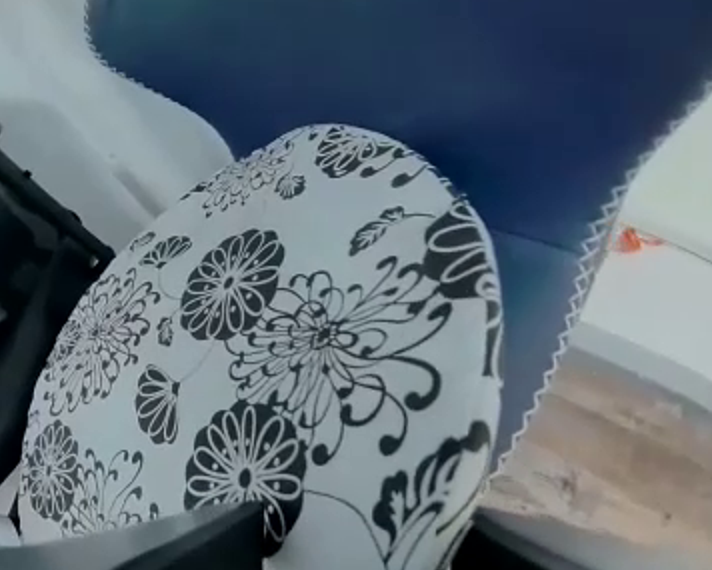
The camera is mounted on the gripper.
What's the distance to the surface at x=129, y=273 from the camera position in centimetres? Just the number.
26.5
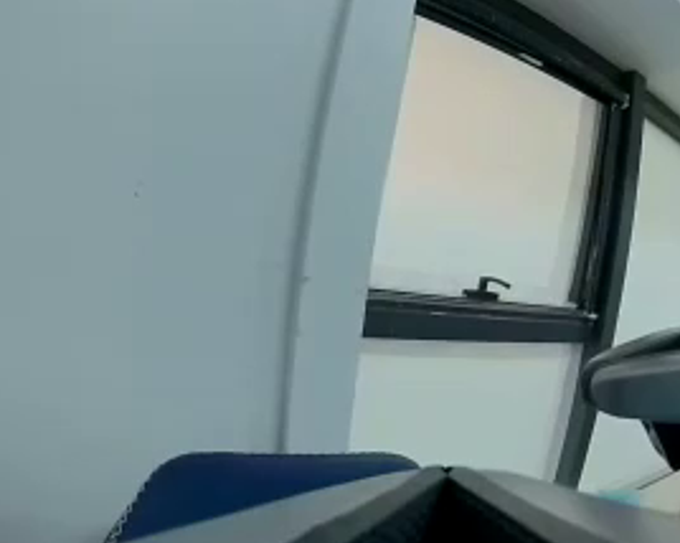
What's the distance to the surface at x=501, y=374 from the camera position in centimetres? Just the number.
96.3
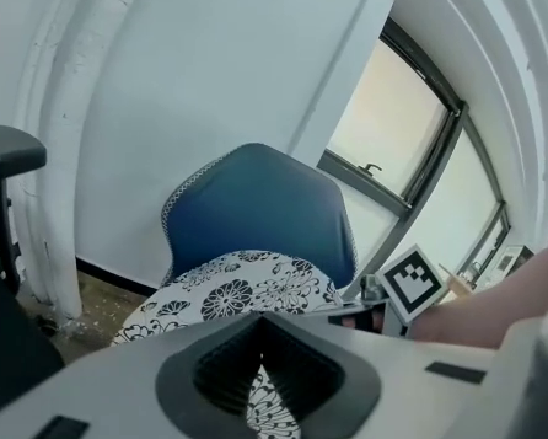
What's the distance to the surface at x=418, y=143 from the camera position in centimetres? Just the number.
94.8
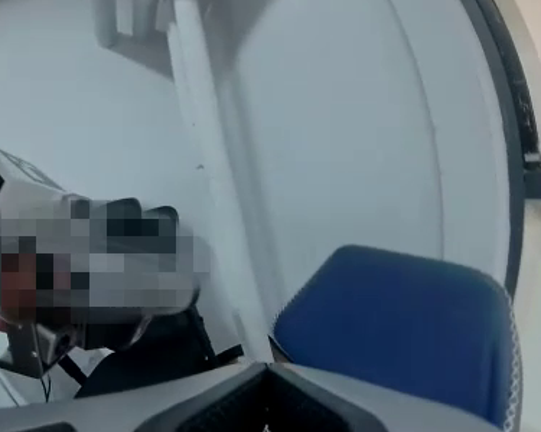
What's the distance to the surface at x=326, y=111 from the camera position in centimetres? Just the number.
52.1
